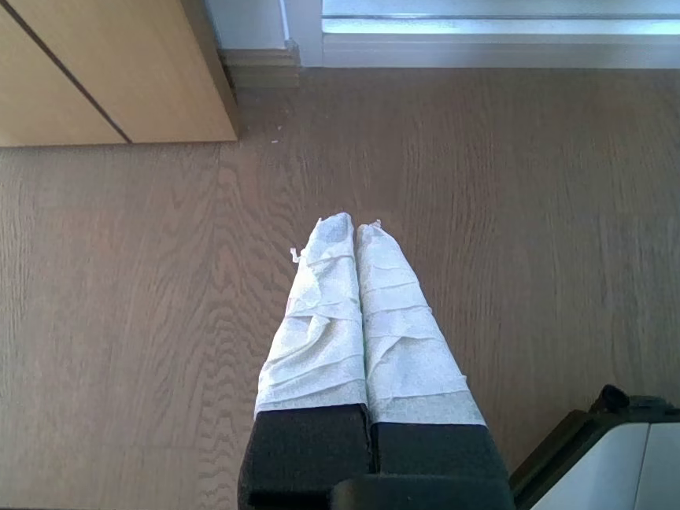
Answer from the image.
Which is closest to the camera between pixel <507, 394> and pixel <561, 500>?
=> pixel <561, 500>
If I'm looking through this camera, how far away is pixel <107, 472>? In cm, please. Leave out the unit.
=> 63.2
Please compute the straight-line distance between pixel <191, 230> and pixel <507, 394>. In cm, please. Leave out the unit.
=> 47.3
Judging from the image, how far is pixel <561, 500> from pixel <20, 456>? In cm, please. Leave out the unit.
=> 63.2
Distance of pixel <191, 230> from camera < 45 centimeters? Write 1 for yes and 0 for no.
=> 0
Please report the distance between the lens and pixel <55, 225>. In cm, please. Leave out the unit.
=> 69.9
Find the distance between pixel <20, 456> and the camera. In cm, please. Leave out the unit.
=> 63.2
